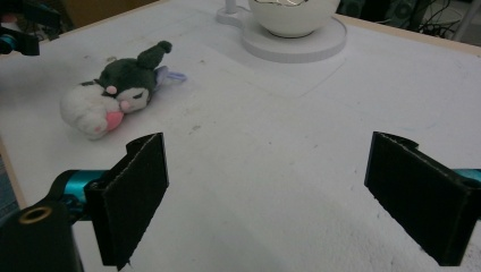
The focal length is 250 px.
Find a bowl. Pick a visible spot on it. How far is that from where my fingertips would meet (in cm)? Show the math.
Where the fingertips would meet: at (259, 150), depth: about 11.2 cm
Bowl: at (290, 18), depth: about 33.4 cm
Ahead = object depth - fingertip depth = 33.4 - 11.2 = 22.2 cm
Right of the fingertips: about 6.0 cm
Down from the fingertips: about -16.6 cm
Straight-line distance = sqrt(ahead^2 + right^2 + down^2) = sqrt(22.2^2 + 6.0^2 + (-16.6)^2) = 28.4 cm
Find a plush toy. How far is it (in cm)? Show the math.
Position in the image: (107, 98)
Edges: (70, 124), (159, 64)
Apparent size = sqrt((159 - 70)^2 + (124 - 64)^2) = 107 px
Real size: about 11.1 cm
Depth = focal length * real size / apparent size = 250 * 11.1 / 107 = 25.9 cm
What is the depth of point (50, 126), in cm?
29.2
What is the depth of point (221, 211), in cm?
19.7
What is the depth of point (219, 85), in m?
0.321
